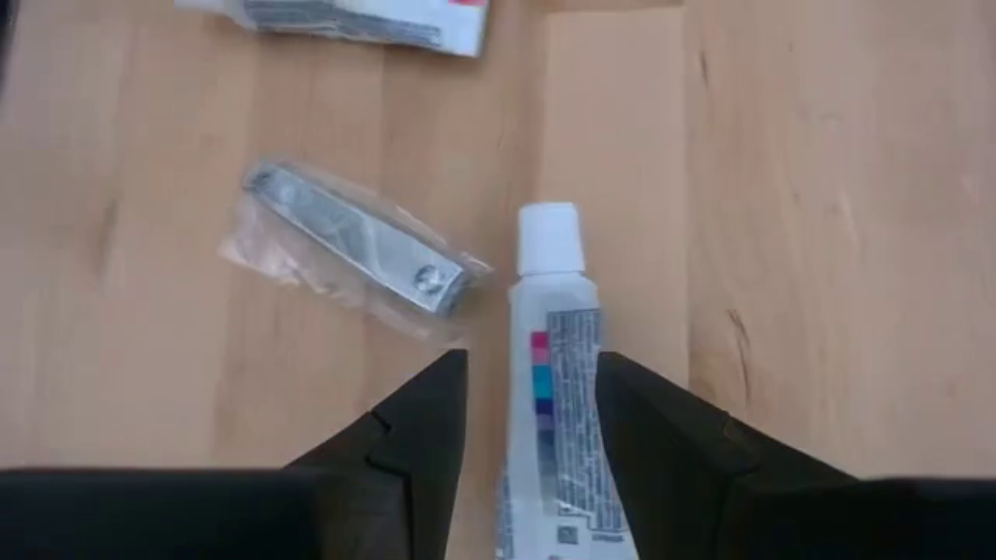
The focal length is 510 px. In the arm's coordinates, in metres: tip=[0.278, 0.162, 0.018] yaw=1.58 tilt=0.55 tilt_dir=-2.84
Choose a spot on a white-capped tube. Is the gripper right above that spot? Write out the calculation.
White-capped tube: pixel (554, 395)
Going straight down, the gripper lands at: (546, 369)
Offset right in the picture ≈ 0.001 m
Offset up in the picture ≈ -0.006 m
Picture right, in the arm's axes = (cos(yaw), sin(yaw)) = (cos(1.58), sin(1.58)) = (-0.009, 1.000)
Picture up, in the arm's axes = (-sin(yaw), cos(yaw)) = (-1.000, -0.009)
Move = offset right × picture right + offset up × picture up = 0.001 × (-0.009, 1.000) + (-0.006) × (-1.000, -0.009) = (0.006, 0.001) m
Goal = tip + move = (0.278, 0.162) + (0.006, 0.001) = (0.284, 0.163) m
Distance to move = √(0.006² + 0.001²) = 0.006 m
Lined up (within 0.02 m)? 0.006 < 0.02, so yes
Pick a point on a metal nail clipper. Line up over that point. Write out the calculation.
Metal nail clipper: pixel (358, 248)
Going straight down, the gripper lands at: (546, 369)
Offset right in the picture ≈ -0.052 m
Offset up in the picture ≈ 0.032 m
Picture right, in the arm's axes = (cos(yaw), sin(yaw)) = (cos(1.58), sin(1.58)) = (-0.009, 1.000)
Picture up, in the arm's axes = (-sin(yaw), cos(yaw)) = (-1.000, -0.009)
Move = offset right × picture right + offset up × picture up = -0.052 × (-0.009, 1.000) + 0.032 × (-1.000, -0.009) = (-0.032, -0.052) m
Goal = tip + move = (0.278, 0.162) + (-0.032, -0.052) = (0.246, 0.110) m
Distance to move = √((-0.032)² + (-0.052)²) = 0.061 m
Already lined up (within 0.02 m)? 0.061 ≥ 0.02, so no
